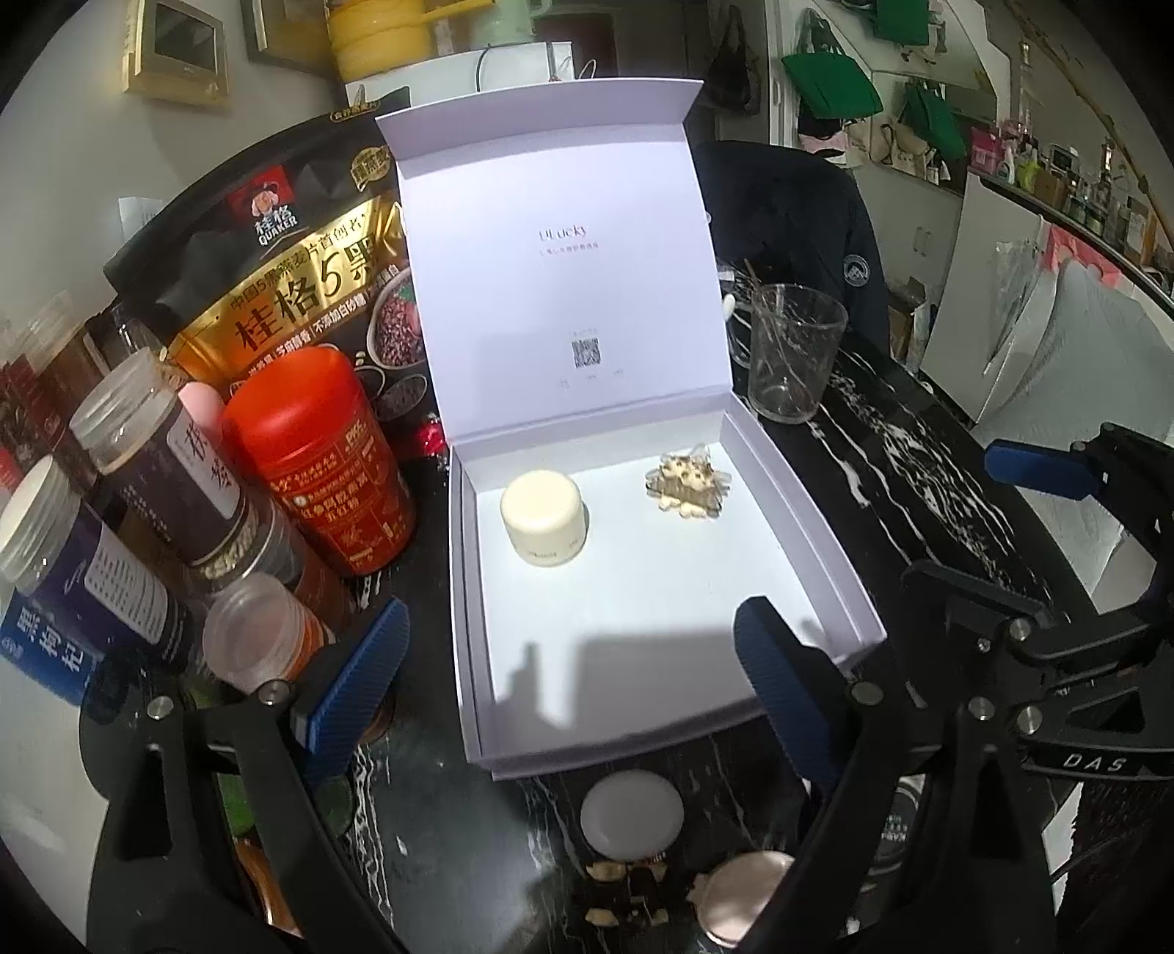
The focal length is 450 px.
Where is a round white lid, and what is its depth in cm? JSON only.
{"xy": [633, 813], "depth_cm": 16.4}
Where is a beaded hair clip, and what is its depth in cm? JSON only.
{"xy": [688, 486], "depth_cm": 30.0}
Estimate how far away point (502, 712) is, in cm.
23.8
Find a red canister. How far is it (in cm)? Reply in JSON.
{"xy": [323, 459], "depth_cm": 24.0}
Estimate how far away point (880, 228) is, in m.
1.766
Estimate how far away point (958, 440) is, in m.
0.350
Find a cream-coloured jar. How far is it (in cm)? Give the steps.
Location: (541, 525)
Edges: (529, 472), (562, 564)
Apparent size = sqrt((562 - 529)**2 + (564 - 472)**2) = 98 px
Real size ~ 6.6 cm
Distance from the camera = focal length * real size / apparent size = 450 * 6.6 / 98 = 30.3 cm
